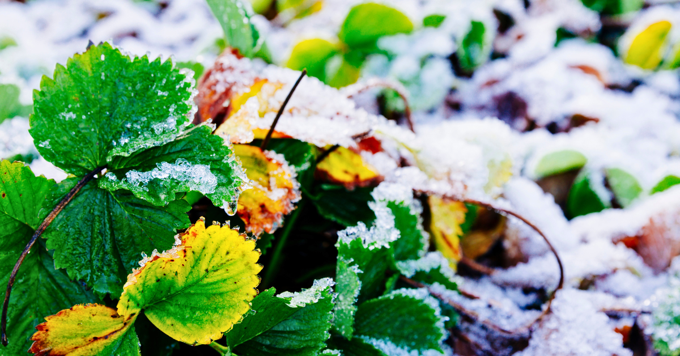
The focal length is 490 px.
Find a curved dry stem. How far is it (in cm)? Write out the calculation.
Pixel: (281, 112)
Edges: (261, 148), (304, 70)
Apparent size = sqrt((304 - 261)^2 + (148 - 70)^2) = 89 px
Actual size: about 2.9 cm
Distance from the camera = focal length * actual size / apparent size = 490 * 2.9 / 89 = 16.0 cm
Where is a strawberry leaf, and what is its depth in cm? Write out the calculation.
Pixel: (108, 233)
Edges: (47, 241), (188, 223)
Apparent size = sqrt((188 - 47)^2 + (241 - 223)^2) = 142 px
Actual size: about 3.8 cm
Distance from the camera = focal length * actual size / apparent size = 490 * 3.8 / 142 = 13.1 cm
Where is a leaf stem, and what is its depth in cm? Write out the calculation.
Pixel: (281, 244)
Edges: (264, 285), (302, 198)
Apparent size = sqrt((302 - 264)^2 + (285 - 198)^2) = 95 px
Actual size: about 3.3 cm
Distance from the camera = focal length * actual size / apparent size = 490 * 3.3 / 95 = 17.0 cm
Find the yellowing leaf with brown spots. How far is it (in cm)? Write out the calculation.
Pixel: (196, 284)
Edges: (120, 314), (259, 254)
Apparent size = sqrt((259 - 120)^2 + (314 - 254)^2) = 151 px
Actual size: about 3.8 cm
Distance from the camera = focal length * actual size / apparent size = 490 * 3.8 / 151 = 12.3 cm
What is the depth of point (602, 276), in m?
0.221
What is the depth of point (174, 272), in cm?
12.3
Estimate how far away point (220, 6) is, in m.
0.180
